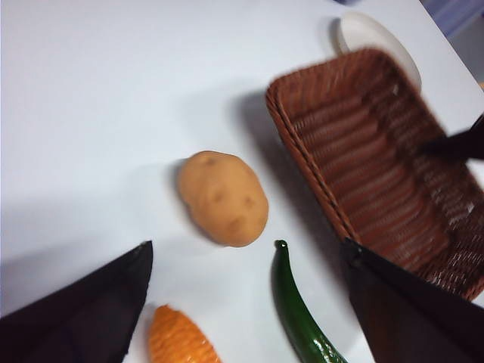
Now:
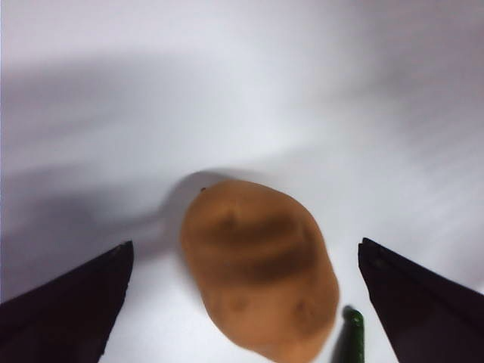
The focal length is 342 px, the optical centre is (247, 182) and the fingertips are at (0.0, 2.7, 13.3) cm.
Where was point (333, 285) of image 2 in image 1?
[264, 198]
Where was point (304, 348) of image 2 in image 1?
[251, 224]
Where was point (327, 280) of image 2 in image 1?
[260, 193]
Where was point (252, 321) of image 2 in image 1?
[224, 205]
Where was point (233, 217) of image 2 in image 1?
[211, 160]
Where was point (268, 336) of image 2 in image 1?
[233, 214]
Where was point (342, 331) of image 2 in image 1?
[275, 257]
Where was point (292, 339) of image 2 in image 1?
[245, 217]
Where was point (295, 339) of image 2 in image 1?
[247, 218]
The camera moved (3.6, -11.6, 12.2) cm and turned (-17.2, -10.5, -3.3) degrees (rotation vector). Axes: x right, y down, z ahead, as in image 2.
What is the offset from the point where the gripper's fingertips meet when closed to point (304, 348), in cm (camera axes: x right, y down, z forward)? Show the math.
In image 1: (251, 224)
Lens distortion: small
With the camera's turn undone = (251, 224) rotated by (17.2, 10.5, 3.3) degrees = (316, 122)
Shift in y = 122 - 348 = -226 px
Pixels from centre = 122 - 182 = -60 px
Depth = (focal length × move down - pixels from centre × move ahead) / shift = (342 × (-11.6) - (-60) × 12.2) / (-226) = (-3967.2 - (-732)) / (-226) = -3235.2 / (-226) = 14.3 cm
Right of the camera = (x - centre x) × depth / focal length = (304 - 247) × 14.3 / 342 = 2.4 cm
Down from the camera = (y - centre y) × depth / focal length = (348 - 182) × 14.3 / 342 = 6.9 cm
Offset = (right, down, depth) - fingertips = (2.4, 6.9, 14.3) - (0.0, 2.7, 13.3) = (2.4, 4.2, 1.0) cm
If I closed now, would that point be between the fingertips? no
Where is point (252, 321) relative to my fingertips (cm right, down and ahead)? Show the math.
In image 1: (224, 205)
Lens distortion: small
With the camera's turn undone = (224, 205) rotated by (17.2, 10.5, 3.3) degrees = (289, 101)
Shift in y = 101 - 321 = -220 px
Pixels from centre = 101 - 182 = -81 px
Depth = (focal length × move down - pixels from centre × move ahead) / shift = (342 × (-11.6) - (-81) × 12.2) / (-220) = (-3967.2 - (-988.2)) / (-220) = -2979 / (-220) = 13.5 cm
Right of the camera = (x - centre x) × depth / focal length = (252 - 247) × 13.5 / 342 = 0.2 cm
Down from the camera = (y - centre y) × depth / focal length = (321 - 182) × 13.5 / 342 = 5.5 cm
Offset = (right, down, depth) - fingertips = (0.2, 5.5, 13.5) - (0.0, 2.7, 13.3) = (0.2, 2.8, 0.2) cm
If I closed now, would that point be between the fingertips? no
